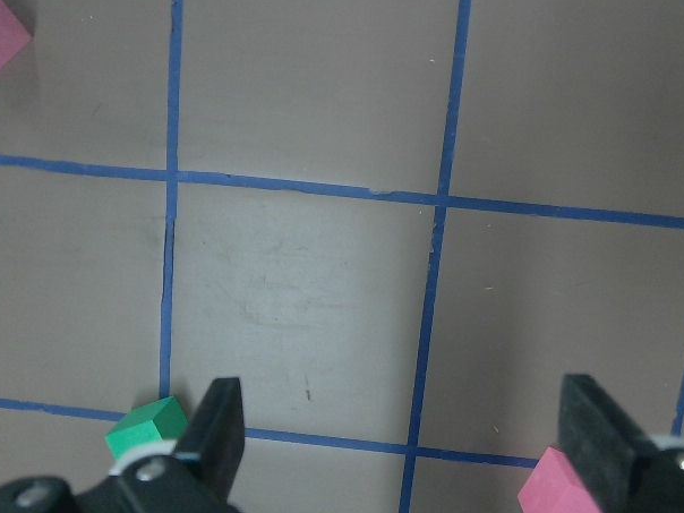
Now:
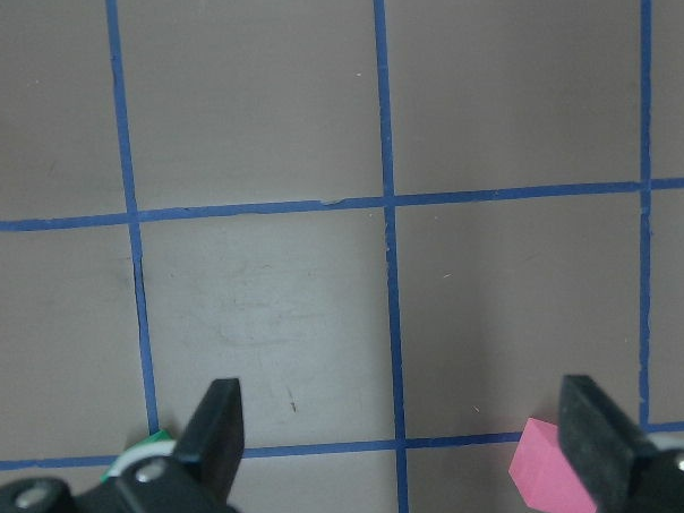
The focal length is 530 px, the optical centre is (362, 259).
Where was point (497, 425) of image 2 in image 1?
[515, 448]
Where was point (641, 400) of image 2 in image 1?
hidden
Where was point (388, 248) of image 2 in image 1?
[433, 250]
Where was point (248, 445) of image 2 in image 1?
[258, 426]
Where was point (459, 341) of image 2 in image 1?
[490, 357]
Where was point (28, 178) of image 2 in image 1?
[70, 118]
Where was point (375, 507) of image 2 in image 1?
[374, 508]
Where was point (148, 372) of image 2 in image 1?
[166, 336]
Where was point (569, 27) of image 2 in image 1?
[670, 42]
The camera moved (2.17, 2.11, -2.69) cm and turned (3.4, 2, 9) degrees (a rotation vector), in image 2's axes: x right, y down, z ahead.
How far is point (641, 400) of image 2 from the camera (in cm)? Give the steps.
In image 1: hidden, so can't triangulate
Depth by eye ≈ 50.9 cm
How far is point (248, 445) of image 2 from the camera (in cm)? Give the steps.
In image 1: (258, 426)
Lens distortion: small
Without the rotation = (258, 426) rotated by (-3.4, -2, -9) degrees = (267, 479)
Parallax in y = 479 − 445 = 34 px
Pixels from centre = 479 − 259 = 220 px
Depth = (focal length × move down − pixels from centre × move ahead) ÷ parallax = (530 × 2.11 − 220 × (-2.69)) ÷ 34 = (1118.3 − (-591.8)) ÷ 34 = 1710.1 ÷ 34 = 50.3 cm
